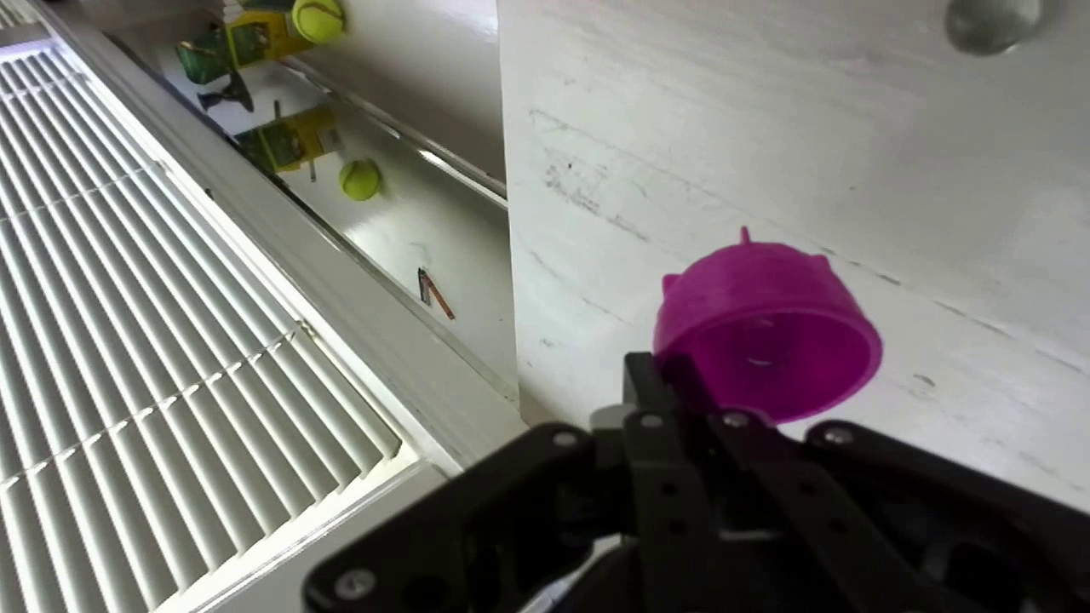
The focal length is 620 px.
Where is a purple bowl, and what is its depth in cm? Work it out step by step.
Pixel: (749, 281)
Opposite edges: (682, 386), (840, 280)
Size in pixels = √((840 − 682)² + (386 − 280)²) = 190 px
Real size ≈ 4.7 cm
Depth = focal length × real size ÷ size in pixels = 620 × 4.7 ÷ 190 = 15.3 cm
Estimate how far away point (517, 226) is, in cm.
36.6
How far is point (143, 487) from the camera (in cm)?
46.7
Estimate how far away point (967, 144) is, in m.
0.168
